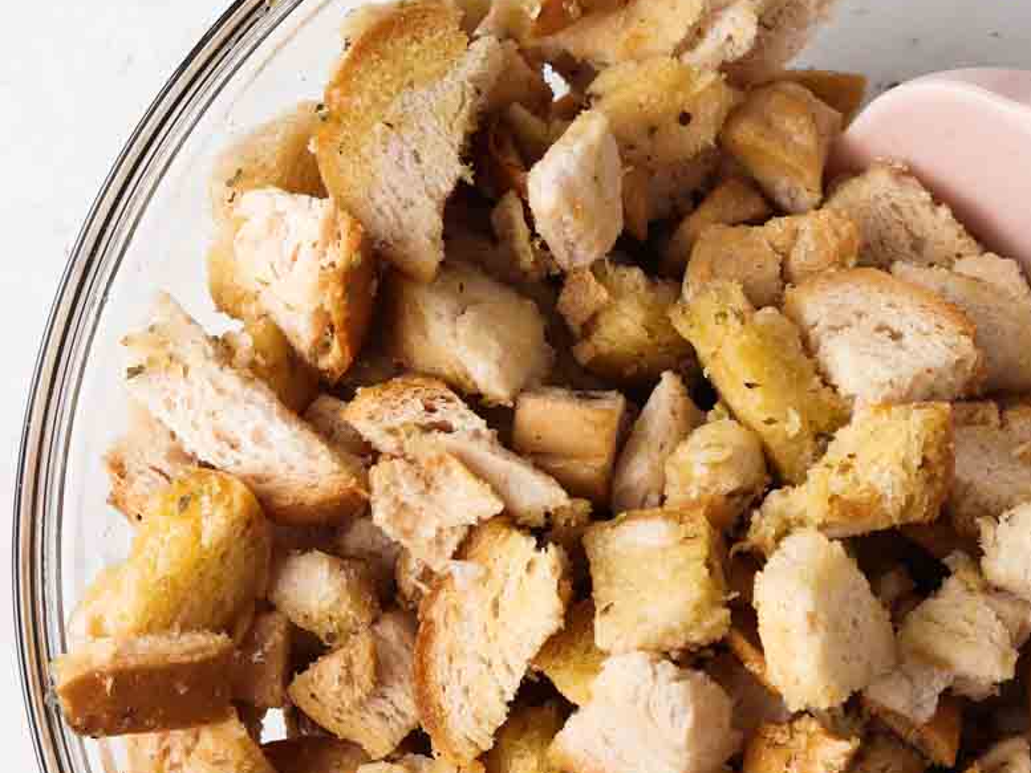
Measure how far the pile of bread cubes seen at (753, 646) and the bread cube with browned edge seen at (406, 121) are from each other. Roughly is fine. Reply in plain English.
Around 0.10 m, point to point.
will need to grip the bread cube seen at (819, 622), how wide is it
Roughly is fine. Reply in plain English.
About 0.02 m across.
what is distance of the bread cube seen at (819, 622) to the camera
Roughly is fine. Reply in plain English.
It's roughly 0.46 m from the lens.
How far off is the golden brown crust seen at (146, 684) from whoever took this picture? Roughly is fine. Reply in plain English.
Around 0.47 m.
